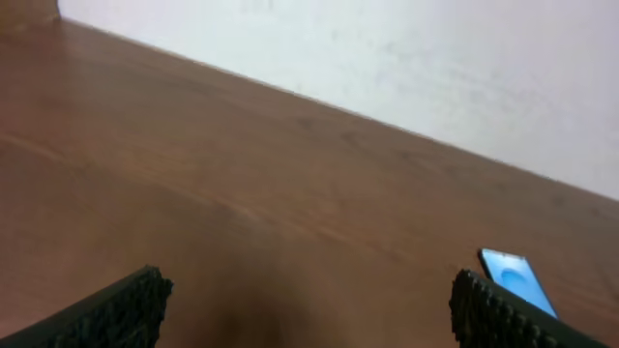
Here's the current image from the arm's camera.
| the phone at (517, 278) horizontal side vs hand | Right |
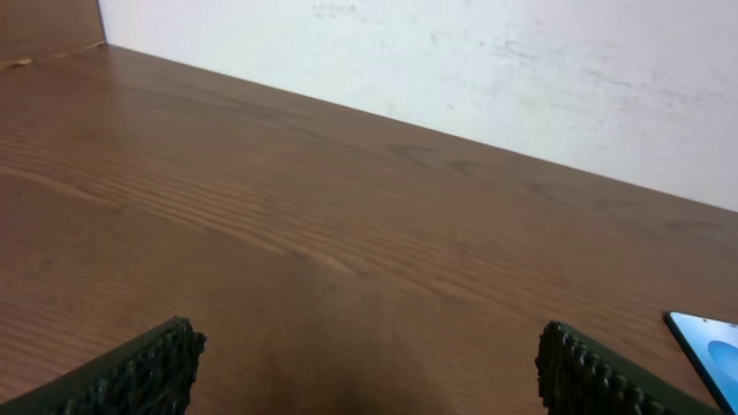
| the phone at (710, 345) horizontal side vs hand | Right |
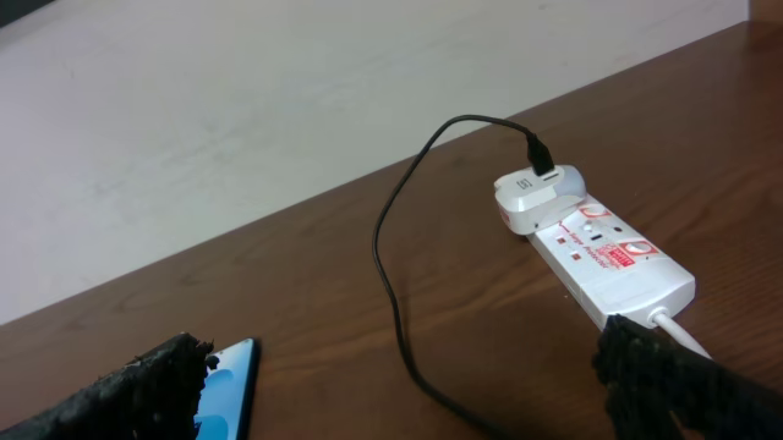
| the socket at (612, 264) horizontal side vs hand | Right |
